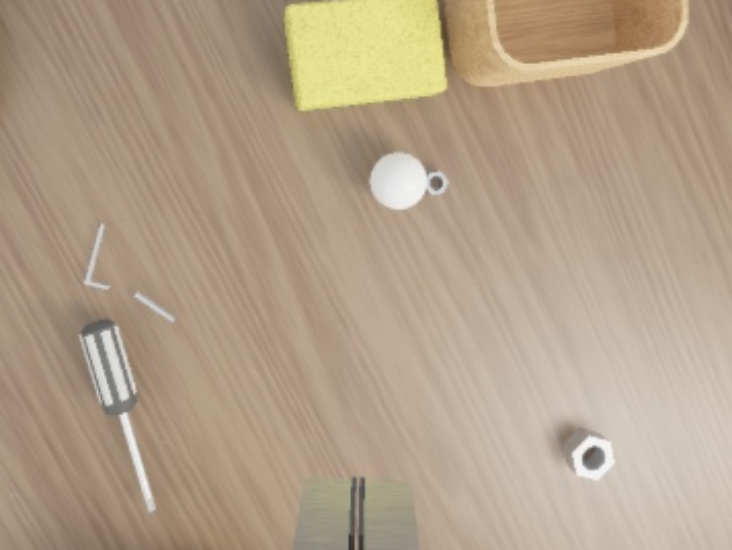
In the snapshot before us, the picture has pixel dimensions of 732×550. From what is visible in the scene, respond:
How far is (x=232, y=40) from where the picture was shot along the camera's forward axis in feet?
1.423

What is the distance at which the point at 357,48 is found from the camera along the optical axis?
0.412 m

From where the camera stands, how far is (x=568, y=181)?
493 mm

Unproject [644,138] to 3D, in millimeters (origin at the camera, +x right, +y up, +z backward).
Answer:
(219, 108, -497)

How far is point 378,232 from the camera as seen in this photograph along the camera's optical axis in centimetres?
47.4

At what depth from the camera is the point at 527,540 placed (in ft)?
1.765

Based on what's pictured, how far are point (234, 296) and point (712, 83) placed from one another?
40.7 cm

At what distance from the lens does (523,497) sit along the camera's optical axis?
20.90 inches

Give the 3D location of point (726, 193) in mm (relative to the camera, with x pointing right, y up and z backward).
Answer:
(292, 66, -517)

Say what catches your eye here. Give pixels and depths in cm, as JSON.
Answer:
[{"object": "sponge", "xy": [363, 50], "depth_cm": 41.3}, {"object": "nut", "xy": [441, 185], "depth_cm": 47.0}, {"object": "screwdriver", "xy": [113, 384], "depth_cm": 43.8}, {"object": "hex key", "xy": [93, 261], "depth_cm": 44.1}, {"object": "ball", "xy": [398, 181], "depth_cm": 43.0}]

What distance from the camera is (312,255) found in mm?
469

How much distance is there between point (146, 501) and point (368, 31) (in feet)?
1.184

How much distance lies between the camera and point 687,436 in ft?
1.796
